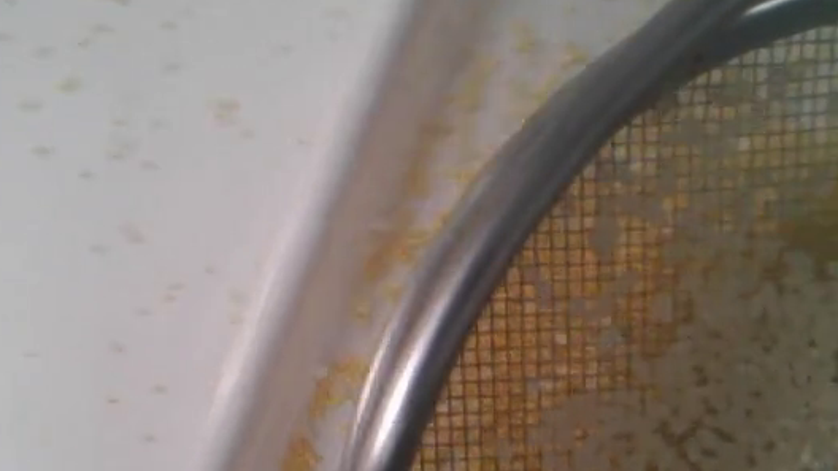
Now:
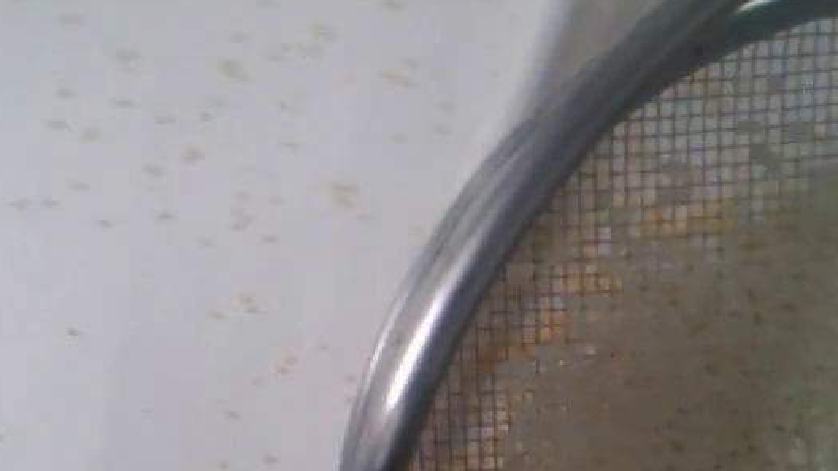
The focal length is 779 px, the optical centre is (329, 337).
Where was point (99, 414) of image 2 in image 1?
out of view
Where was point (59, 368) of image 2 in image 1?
out of view
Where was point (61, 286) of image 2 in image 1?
out of view
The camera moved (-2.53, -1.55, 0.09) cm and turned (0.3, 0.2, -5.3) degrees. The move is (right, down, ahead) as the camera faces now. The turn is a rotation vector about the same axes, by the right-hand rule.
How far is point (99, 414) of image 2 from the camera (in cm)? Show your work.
In image 1: out of view, so can't triangulate
Depth ≈ 15.9 cm
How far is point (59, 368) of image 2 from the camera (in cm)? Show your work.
In image 1: out of view, so can't triangulate
Depth ≈ 15.7 cm
